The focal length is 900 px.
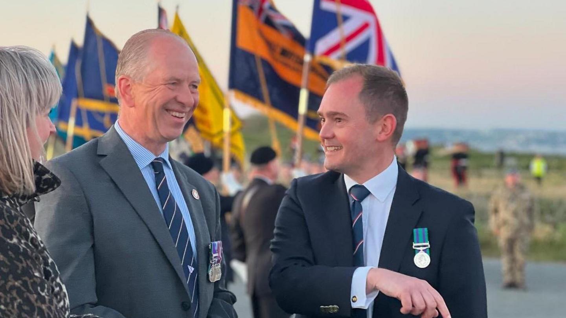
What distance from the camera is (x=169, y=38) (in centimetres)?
328

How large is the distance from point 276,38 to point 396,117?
8.61 meters

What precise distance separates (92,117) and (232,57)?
6932mm

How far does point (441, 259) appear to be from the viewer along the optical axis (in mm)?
3148

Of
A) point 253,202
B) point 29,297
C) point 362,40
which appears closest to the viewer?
point 29,297

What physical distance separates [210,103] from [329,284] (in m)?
8.75

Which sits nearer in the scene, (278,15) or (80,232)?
(80,232)

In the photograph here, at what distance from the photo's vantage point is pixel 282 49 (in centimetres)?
1189

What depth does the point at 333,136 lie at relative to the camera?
10.9 ft

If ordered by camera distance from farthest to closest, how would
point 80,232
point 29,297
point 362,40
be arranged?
point 362,40, point 80,232, point 29,297

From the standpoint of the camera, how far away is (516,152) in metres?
50.7

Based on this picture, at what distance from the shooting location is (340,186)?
11.1ft

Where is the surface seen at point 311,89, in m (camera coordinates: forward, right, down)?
(11.70, 0.36, -0.90)

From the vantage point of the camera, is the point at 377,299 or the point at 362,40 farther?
the point at 362,40

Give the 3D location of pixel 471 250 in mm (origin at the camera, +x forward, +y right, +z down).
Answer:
(3164, 663, 321)

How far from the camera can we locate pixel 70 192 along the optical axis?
2.95 metres

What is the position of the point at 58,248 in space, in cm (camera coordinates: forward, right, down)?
(287, -72, 28)

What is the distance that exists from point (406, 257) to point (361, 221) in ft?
0.71

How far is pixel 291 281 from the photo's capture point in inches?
126

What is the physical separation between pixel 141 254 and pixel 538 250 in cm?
2025

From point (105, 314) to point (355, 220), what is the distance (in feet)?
3.17

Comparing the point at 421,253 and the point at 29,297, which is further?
the point at 421,253

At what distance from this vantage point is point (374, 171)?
334 centimetres
